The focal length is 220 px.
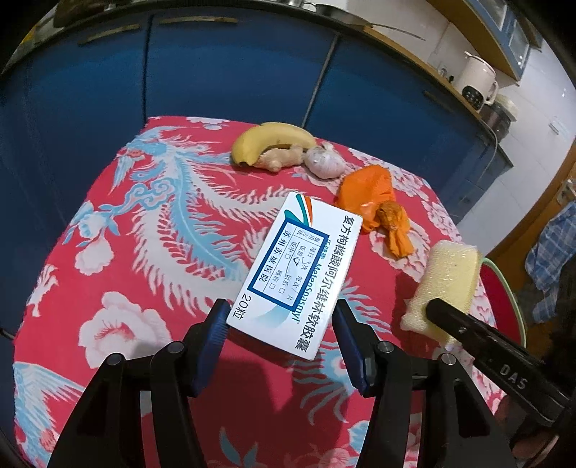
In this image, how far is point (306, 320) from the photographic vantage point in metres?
0.107

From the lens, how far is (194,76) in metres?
0.325

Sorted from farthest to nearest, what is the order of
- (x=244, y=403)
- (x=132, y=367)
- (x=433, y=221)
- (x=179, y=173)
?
(x=433, y=221) → (x=179, y=173) → (x=244, y=403) → (x=132, y=367)

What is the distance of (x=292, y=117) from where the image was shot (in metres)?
0.461

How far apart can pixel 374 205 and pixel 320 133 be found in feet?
1.230

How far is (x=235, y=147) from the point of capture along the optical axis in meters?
0.233

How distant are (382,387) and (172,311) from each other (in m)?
0.132

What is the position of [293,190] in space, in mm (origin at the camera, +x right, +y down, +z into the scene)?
(11, -64, 247)

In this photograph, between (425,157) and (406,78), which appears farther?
(425,157)

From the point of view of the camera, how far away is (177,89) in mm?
337

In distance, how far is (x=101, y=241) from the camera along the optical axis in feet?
0.473

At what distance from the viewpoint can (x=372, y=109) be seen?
46.4 centimetres

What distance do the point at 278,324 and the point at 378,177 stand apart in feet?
0.748

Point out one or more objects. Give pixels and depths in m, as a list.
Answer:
- red flowered tablecloth (144,252): 0.152 m
- white medicine box (299,270): 0.117 m
- crumpled orange plastic bag (375,203): 0.227 m
- ginger root (281,158): 0.251 m
- garlic bulb (324,164): 0.257 m
- banana (270,140): 0.270 m

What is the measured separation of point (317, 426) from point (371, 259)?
0.162m

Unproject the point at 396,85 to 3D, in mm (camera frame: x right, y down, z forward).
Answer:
(292, -413, 403)

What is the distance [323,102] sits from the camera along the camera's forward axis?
43.7 centimetres

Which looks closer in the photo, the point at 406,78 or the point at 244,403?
the point at 244,403
